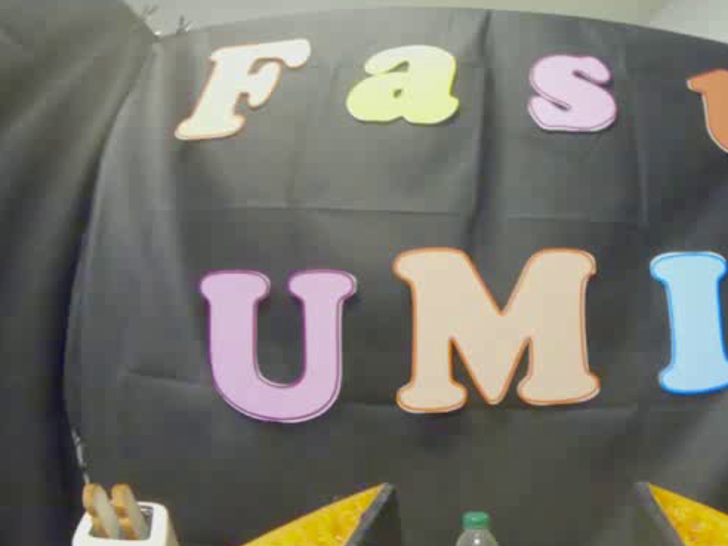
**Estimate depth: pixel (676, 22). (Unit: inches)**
Roughly 66.1 inches.

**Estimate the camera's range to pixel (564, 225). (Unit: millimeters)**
Roughly 795 millimeters.

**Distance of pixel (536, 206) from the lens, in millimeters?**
Roughly 813 millimeters.

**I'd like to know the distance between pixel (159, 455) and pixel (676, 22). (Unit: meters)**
Roughly 2.686 meters.

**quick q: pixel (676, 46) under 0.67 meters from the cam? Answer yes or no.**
No.

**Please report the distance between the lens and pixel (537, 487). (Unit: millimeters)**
Roughly 686 millimeters.

